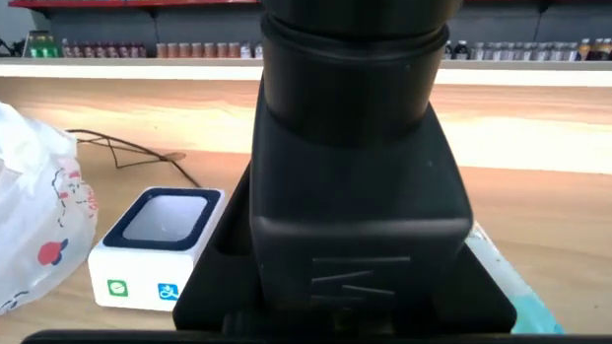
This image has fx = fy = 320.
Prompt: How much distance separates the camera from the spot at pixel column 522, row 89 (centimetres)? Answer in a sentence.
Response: In this image, the depth of the spot at pixel column 522, row 89 is roughly 44.4 centimetres.

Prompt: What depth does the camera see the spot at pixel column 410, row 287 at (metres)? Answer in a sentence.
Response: The camera is separated from the spot at pixel column 410, row 287 by 0.066 metres.

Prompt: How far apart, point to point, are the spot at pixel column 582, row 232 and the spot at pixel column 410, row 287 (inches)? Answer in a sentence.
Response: The actual distance between the spot at pixel column 582, row 232 and the spot at pixel column 410, row 287 is close to 15.8 inches.

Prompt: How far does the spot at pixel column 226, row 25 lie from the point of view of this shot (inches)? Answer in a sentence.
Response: The spot at pixel column 226, row 25 has a depth from the camera of 69.4 inches.

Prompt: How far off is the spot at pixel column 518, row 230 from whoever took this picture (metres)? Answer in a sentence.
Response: The camera sees the spot at pixel column 518, row 230 at a depth of 0.359 metres.

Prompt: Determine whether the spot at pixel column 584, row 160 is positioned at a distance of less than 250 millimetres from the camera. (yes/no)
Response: no

